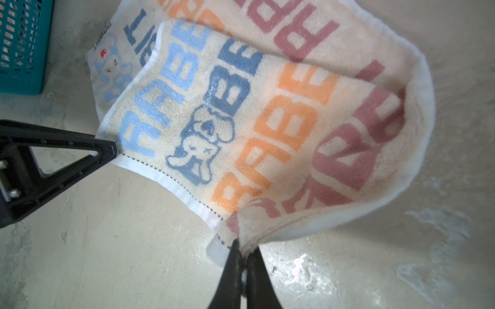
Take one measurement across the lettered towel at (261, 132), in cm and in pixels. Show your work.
Real span ≈ 29.3 cm
Opposite edges: (98, 132), (431, 132)
Apparent span = 431 - 98 = 333 px
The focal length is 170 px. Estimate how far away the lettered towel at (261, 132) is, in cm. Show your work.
Depth = focal length * real span / apparent span = 170 * 29.3 / 333 = 15.0 cm
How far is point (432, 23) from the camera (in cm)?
12.1
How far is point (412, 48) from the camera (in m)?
0.12
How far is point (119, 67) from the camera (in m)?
0.24
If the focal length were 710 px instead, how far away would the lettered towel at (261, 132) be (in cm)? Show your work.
Depth = focal length * real span / apparent span = 710 * 29.3 / 333 = 62.5 cm
